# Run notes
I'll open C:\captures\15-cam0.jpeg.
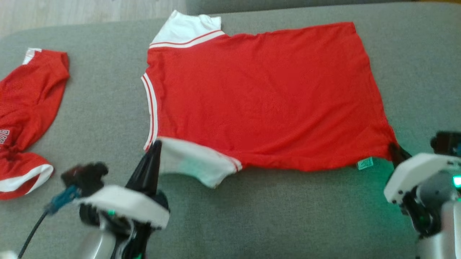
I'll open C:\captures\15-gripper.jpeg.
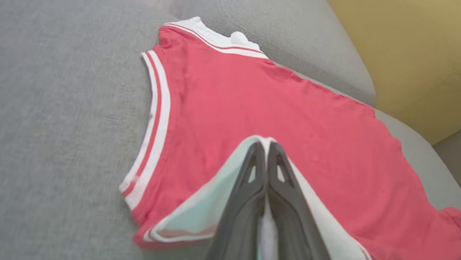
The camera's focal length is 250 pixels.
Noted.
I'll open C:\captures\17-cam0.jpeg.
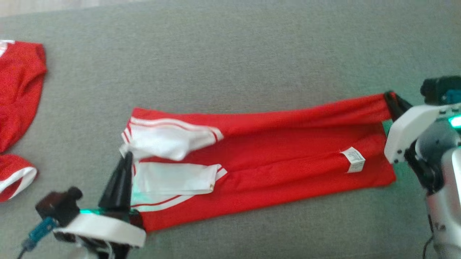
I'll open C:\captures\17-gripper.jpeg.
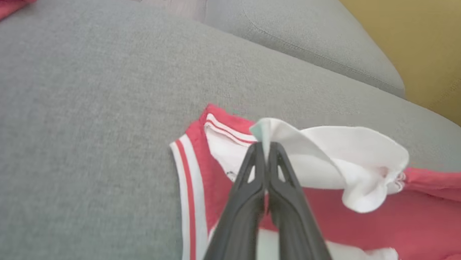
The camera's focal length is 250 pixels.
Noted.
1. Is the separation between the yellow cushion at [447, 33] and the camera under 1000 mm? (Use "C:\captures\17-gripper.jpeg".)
yes
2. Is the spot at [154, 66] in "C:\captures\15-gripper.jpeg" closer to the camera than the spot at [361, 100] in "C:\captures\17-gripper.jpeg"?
yes
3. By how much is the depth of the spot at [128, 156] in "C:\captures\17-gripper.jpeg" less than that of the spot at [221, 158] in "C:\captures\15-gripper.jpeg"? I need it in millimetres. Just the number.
52
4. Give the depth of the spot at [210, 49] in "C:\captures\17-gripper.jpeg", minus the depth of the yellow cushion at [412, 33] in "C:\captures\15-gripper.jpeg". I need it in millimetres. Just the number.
-407
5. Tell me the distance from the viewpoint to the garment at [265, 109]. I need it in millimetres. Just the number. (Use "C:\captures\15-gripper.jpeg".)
300
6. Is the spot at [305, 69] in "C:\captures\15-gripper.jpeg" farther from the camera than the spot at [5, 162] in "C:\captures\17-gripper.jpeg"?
yes
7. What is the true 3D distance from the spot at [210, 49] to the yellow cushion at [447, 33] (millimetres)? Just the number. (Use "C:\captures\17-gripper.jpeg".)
766
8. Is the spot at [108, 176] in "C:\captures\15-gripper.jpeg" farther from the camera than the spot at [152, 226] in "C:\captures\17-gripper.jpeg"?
yes
